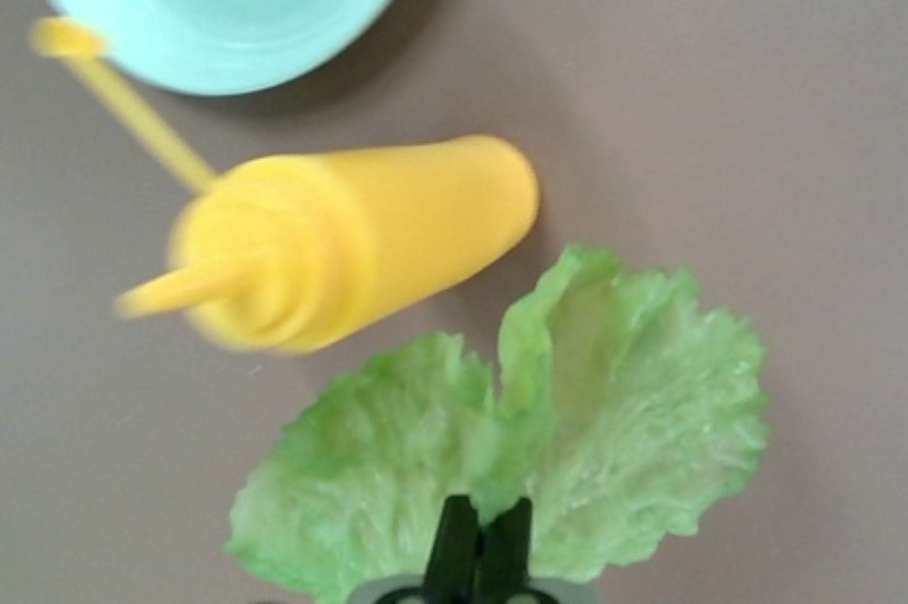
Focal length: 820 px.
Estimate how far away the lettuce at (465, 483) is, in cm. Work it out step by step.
Physical size ≈ 11.3 cm
Edges: (284, 586), (746, 325)
Size in pixels = √((746 - 284)² + (586 - 325)²) = 531 px
Distance = focal length × physical size / size in pixels = 820 × 11.3 / 531 = 17.5 cm
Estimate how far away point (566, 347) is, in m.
0.162
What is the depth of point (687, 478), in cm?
15.9
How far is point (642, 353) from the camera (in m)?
0.162
